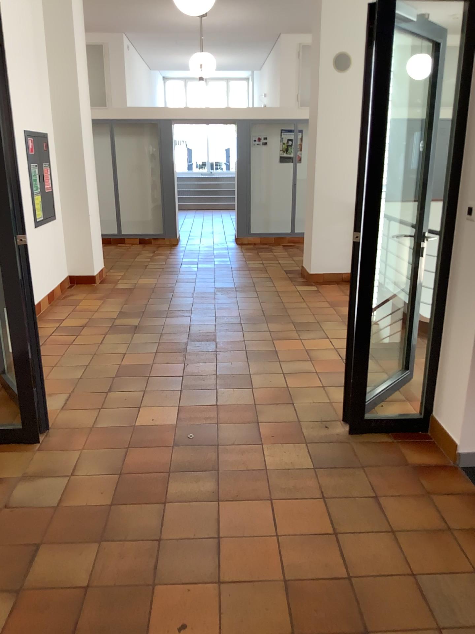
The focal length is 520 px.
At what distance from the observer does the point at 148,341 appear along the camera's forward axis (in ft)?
15.1

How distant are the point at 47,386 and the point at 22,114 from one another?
232cm

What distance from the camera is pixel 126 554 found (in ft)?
7.08

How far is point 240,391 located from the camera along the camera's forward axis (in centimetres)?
367

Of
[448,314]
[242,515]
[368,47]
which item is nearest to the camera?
[242,515]

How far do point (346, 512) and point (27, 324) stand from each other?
188cm

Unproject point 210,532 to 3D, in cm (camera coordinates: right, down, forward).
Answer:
(-11, 97, 229)

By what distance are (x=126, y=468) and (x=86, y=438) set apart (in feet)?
1.36

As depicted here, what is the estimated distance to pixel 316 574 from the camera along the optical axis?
2.06 metres

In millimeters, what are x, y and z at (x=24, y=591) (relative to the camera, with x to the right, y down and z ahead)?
(-796, 1059, 1974)

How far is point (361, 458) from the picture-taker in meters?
2.83

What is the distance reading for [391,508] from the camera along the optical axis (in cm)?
244

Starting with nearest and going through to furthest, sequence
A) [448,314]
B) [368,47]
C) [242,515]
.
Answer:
[242,515]
[368,47]
[448,314]

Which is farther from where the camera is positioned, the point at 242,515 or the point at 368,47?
the point at 368,47

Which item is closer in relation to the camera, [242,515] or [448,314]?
[242,515]

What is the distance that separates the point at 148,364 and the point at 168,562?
2.14 metres

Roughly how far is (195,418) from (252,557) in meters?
1.24

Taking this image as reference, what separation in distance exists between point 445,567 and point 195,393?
1.96 metres

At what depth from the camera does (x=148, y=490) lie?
258 centimetres

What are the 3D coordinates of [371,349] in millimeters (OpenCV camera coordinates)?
(1043, 303, 4066)

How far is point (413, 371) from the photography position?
11.7 ft

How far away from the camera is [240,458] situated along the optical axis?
112 inches
